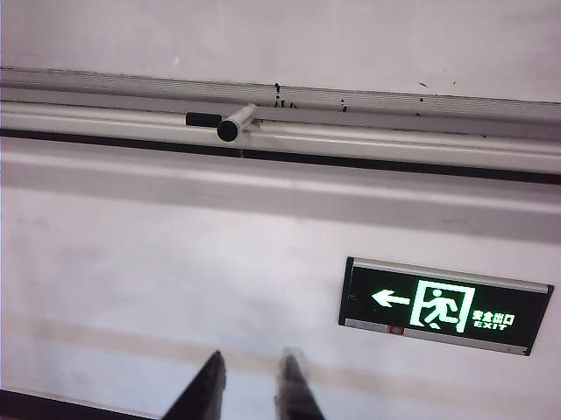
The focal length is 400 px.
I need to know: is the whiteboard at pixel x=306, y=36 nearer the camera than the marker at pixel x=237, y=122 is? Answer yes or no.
No
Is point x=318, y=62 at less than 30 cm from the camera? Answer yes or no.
No
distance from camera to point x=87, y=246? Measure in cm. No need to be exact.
49
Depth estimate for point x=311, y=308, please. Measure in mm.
476
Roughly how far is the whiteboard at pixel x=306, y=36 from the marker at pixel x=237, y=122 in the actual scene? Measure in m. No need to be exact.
0.13
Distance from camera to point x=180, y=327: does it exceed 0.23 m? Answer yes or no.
Yes
